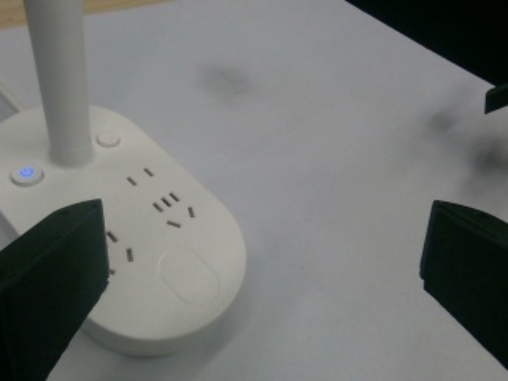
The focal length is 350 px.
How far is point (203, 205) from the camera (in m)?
0.209
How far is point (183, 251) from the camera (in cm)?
18.6
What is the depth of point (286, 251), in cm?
24.3
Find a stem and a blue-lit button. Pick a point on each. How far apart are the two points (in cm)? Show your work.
Stem: pixel (64, 78), depth ≈ 15.8 cm
Blue-lit button: pixel (26, 172), depth ≈ 19.0 cm
Difference in the image plane ≈ 5.5 cm
Depth difference = 19.0 - 15.8 = 3.2 cm
Straight-line distance = √(difference in the image plane² + depth difference²) = √(5.5² + 3.2²) = 6.4 cm
